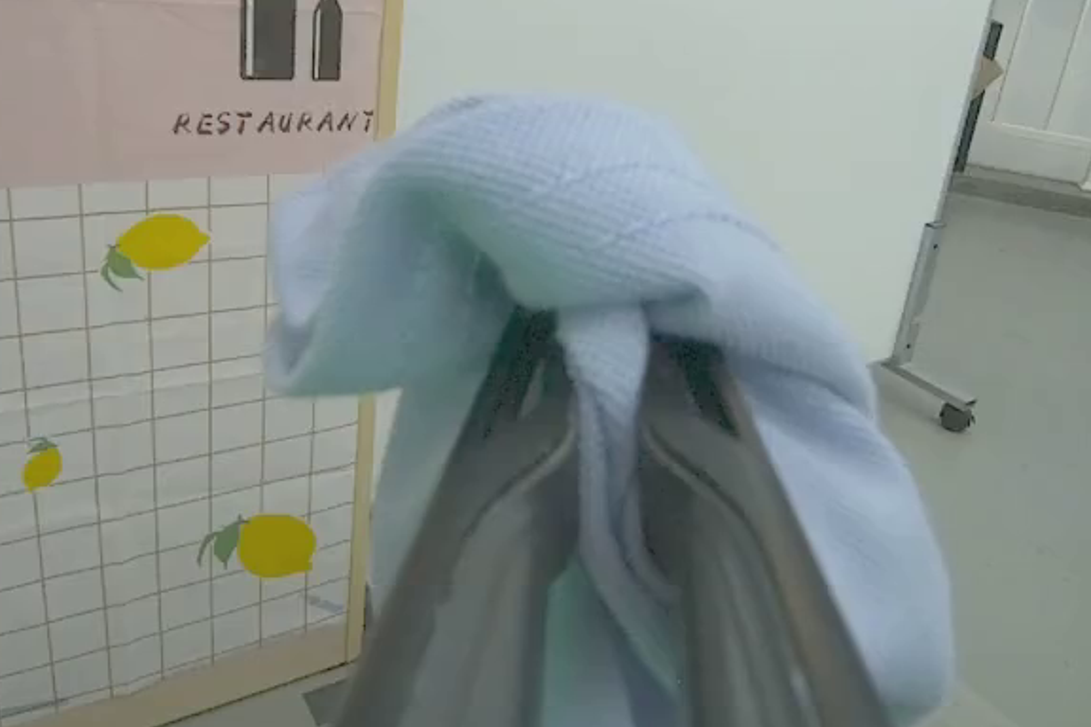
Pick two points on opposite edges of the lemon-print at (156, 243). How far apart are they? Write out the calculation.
Actual size ~ 8.2 cm
Endpoints: (103, 264), (198, 227)
Size in pixels = sqrt((198 - 103)**2 + (264 - 227)**2) = 102 px
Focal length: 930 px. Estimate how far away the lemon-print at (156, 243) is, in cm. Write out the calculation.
Distance from the camera = focal length * actual size / size in pixels = 930 * 8.2 / 102 = 74.8 cm
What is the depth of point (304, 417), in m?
0.930
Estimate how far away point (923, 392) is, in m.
1.981
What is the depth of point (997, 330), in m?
2.359
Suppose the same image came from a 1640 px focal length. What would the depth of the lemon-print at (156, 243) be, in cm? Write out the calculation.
Distance from the camera = focal length * actual size / size in pixels = 1640 * 8.2 / 102 = 131.8 cm
